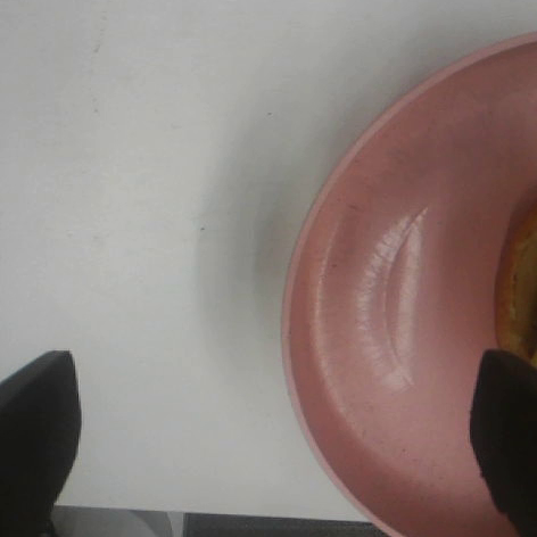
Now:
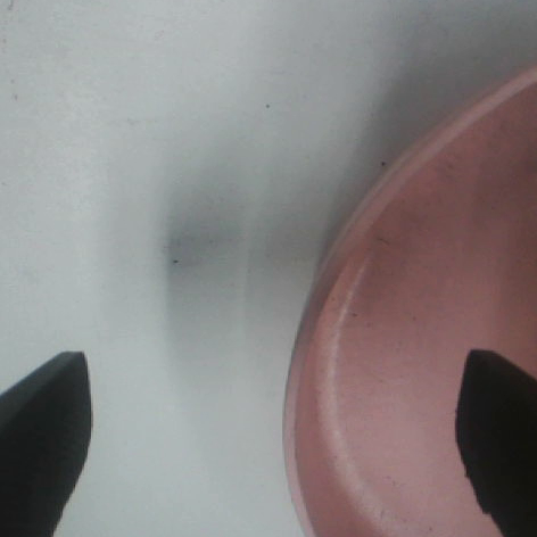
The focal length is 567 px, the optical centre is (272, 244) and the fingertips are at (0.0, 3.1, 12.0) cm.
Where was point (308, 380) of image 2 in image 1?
[300, 315]
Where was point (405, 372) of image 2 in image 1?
[374, 312]
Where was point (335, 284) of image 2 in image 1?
[319, 239]
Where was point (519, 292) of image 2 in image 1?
[460, 240]
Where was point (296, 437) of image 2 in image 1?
[292, 363]
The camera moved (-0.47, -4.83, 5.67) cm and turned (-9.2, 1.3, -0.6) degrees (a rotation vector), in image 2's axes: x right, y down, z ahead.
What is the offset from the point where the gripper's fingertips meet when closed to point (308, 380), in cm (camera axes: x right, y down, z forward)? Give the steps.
Match in image 1: (300, 315)
Lens distortion: small
With the camera's turn undone = (300, 315) rotated by (9.2, -1.3, 0.6) degrees = (287, 224)
Shift in y = 224 - 380 = -156 px
Pixels from centre = 224 - 244 = -20 px
Depth = (focal length * move down - pixels from centre * move ahead) / shift = (567 * (-4.83) - (-20) * 5.67) / (-156) = (-2738.61 - (-113.4)) / (-156) = -2625.21 / (-156) = 16.8 cm
Right of the camera = (x - centre x) * depth / focal length = (308 - 272) * 16.8 / 567 = 1.1 cm
Down from the camera = (y - centre y) * depth / focal length = (380 - 244) * 16.8 / 567 = 4.0 cm
Offset = (right, down, depth) - fingertips = (1.1, 4.0, 16.8) - (0.0, 3.1, 12.0) = (1.1, 0.9, 4.8) cm
Is that point where the fingertips would close? no
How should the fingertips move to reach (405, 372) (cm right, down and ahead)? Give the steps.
Match in image 1: (374, 312)
Lens distortion: small
With the camera's turn undone = (374, 312) rotated by (9.2, -1.3, 0.6) degrees = (360, 222)
Shift in y = 222 - 372 = -150 px
Pixels from centre = 222 - 244 = -22 px
Depth = (focal length * move down - pixels from centre * move ahead) / shift = (567 * (-4.83) - (-22) * 5.67) / (-150) = (-2738.61 - (-124.74)) / (-150) = -2613.87 / (-150) = 17.4 cm
Right of the camera = (x - centre x) * depth / focal length = (405 - 272) * 17.4 / 567 = 4.1 cm
Down from the camera = (y - centre y) * depth / focal length = (372 - 244) * 17.4 / 567 = 3.9 cm
Offset = (right, down, depth) - fingertips = (4.1, 3.9, 17.4) - (0.0, 3.1, 12.0) = (4.1, 0.8, 5.4) cm
Is that point where the fingertips would close? no
